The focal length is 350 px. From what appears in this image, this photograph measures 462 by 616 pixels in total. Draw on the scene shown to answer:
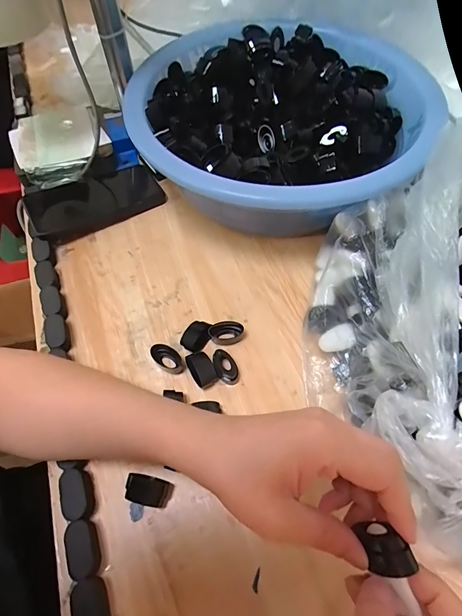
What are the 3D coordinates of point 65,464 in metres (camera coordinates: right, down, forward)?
(-0.133, 0.125, 0.279)

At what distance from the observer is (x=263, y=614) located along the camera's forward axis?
243 millimetres

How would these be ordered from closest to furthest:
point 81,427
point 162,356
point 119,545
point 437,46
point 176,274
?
point 81,427
point 119,545
point 162,356
point 176,274
point 437,46

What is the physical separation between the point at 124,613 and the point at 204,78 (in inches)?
22.88

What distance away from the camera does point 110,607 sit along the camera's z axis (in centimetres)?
24.7

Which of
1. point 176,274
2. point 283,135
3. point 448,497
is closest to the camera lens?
point 448,497

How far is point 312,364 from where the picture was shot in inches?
12.88

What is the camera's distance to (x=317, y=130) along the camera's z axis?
43.3cm

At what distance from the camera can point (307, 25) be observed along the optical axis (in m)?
0.487

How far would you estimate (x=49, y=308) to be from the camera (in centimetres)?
35.5

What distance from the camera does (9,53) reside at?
0.629 m

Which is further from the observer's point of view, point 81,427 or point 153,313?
point 153,313

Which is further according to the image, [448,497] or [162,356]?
[162,356]

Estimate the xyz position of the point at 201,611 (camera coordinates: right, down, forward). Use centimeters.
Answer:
(-2.1, 21.5, 24.6)

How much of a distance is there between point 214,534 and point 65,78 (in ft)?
2.388

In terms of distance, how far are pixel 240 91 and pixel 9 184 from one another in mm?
642

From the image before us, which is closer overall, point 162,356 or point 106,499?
point 106,499

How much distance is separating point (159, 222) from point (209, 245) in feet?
0.278

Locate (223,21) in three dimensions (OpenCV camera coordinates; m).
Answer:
(-0.012, -0.417, 0.506)

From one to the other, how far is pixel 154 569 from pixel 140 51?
24.31 inches

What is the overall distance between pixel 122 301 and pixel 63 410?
0.160m

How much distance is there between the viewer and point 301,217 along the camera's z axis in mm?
372

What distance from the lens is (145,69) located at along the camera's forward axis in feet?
1.424
